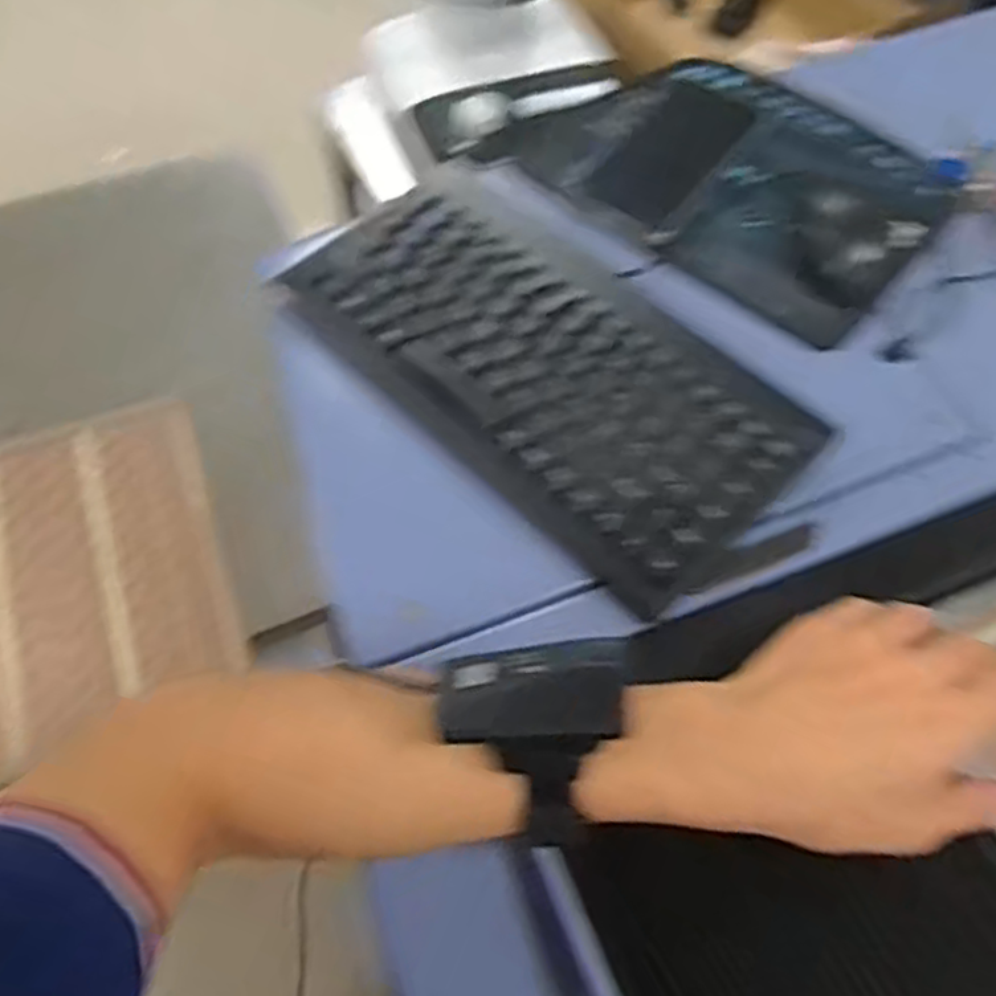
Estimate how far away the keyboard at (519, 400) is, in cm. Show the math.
Edge pixels: (357, 220), (732, 544)
Real size across the line of sight ≈ 27.2 cm
Size in the image = sqrt((732 - 357)^2 + (544 - 220)^2) = 496 px
Focal length ≈ 910 px
Distance from the camera = focal length * real size / size in the image = 910 * 27.2 / 496 = 49.9 cm
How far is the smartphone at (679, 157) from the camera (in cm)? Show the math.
Edge pixels: (716, 92), (618, 212)
Real size across the line of sight ≈ 10.4 cm
Size in the image = sqrt((716 - 618)^2 + (212 - 92)^2) = 155 px
Distance from the camera = focal length * real size / size in the image = 910 * 10.4 / 155 = 61.1 cm
